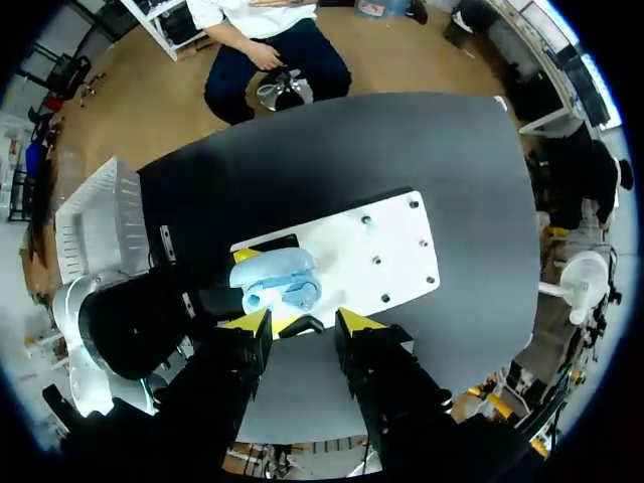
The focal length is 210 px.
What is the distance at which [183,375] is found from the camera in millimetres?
58

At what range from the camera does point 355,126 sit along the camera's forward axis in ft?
0.982

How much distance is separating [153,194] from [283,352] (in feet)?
1.168

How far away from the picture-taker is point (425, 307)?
11.95 inches

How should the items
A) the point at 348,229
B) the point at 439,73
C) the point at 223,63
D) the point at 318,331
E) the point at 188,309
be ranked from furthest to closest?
the point at 439,73
the point at 223,63
the point at 348,229
the point at 318,331
the point at 188,309

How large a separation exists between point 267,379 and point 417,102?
0.568 m

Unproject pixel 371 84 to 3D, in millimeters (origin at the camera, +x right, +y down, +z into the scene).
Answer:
(375, -920, 1026)

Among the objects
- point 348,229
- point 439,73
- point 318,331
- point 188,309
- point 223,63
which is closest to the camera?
point 188,309

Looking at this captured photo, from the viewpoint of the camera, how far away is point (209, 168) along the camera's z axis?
30.3 cm

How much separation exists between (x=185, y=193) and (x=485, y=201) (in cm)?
53.5

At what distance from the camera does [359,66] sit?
1021 mm

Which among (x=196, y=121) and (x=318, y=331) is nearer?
(x=318, y=331)

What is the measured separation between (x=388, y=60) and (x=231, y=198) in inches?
58.31

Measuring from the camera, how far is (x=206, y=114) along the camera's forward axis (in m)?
1.052

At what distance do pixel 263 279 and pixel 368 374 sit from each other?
0.230ft

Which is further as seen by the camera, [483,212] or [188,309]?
[483,212]

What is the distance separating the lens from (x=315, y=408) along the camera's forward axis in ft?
1.022

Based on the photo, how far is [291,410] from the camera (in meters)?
0.312

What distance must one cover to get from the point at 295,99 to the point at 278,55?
438 mm

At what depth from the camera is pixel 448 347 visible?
1.001 ft

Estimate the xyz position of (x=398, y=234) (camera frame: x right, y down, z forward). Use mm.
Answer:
(130, 1, 295)

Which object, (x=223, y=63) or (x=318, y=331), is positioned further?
(x=223, y=63)

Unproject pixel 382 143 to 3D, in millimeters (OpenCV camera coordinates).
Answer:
(114, -143, 299)
